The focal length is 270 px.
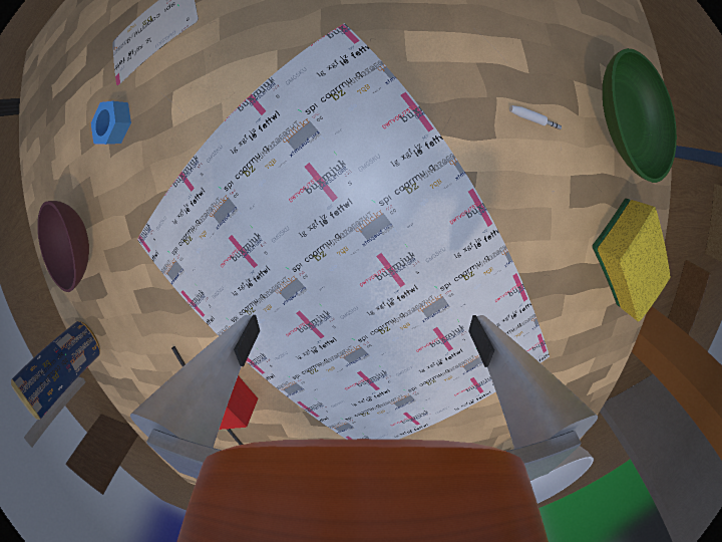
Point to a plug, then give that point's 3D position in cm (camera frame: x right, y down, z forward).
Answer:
(532, 116), at (10.3, -9.2, 11.8)

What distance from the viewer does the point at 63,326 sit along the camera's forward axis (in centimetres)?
107.9

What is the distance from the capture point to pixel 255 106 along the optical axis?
0.417ft

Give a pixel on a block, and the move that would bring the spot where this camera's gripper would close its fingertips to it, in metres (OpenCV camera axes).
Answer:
(239,407), offset (-0.102, 0.087, 0.063)

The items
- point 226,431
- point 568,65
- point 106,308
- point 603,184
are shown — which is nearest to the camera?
point 568,65

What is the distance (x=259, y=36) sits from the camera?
0.109 meters

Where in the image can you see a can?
(79,358)

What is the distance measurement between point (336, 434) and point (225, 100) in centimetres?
29.2

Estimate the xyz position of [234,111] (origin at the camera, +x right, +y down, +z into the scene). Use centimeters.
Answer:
(-7.5, -9.5, 12.8)

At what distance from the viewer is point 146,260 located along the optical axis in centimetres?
16.5

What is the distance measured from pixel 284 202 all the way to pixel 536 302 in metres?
0.191

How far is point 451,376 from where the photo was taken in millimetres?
199

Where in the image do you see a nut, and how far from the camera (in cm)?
(116, 122), 11.0 cm

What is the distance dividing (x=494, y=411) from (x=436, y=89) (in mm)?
276

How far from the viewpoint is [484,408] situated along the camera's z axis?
217mm

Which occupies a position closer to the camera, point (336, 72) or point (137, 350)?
point (336, 72)

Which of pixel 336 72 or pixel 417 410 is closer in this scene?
pixel 336 72

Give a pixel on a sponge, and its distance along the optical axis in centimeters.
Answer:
(634, 257), 11.9 centimeters

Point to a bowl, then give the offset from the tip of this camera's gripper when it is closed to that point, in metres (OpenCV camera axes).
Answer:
(627,129), offset (0.204, -0.134, -0.011)

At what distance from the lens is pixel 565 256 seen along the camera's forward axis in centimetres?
15.8

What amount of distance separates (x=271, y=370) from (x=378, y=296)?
11.0 cm

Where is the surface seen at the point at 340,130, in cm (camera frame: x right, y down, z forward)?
(-1.1, -7.7, 13.4)

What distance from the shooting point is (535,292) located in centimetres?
16.9
